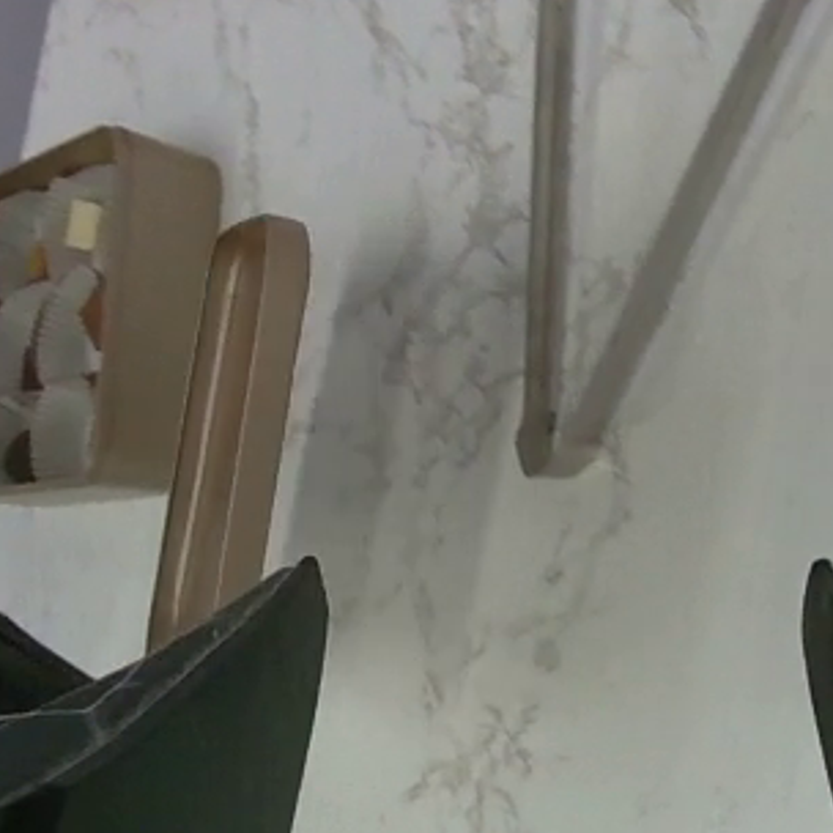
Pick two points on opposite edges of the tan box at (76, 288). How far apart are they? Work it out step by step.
Physical size ≈ 19.3 cm
Edge pixels: (50, 499), (97, 129)
Size in pixels = √((97 - 50)² + (499 - 129)²) = 373 px
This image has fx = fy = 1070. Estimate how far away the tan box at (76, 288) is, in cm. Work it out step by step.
Depth = focal length · physical size / size in pixels = 1070 · 19.3 / 373 = 55.4 cm
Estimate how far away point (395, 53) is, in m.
0.499
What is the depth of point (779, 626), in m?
0.351
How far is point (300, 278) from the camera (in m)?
0.308
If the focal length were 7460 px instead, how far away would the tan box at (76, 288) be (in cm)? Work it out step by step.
Depth = focal length · physical size / size in pixels = 7460 · 19.3 / 373 = 386.0 cm
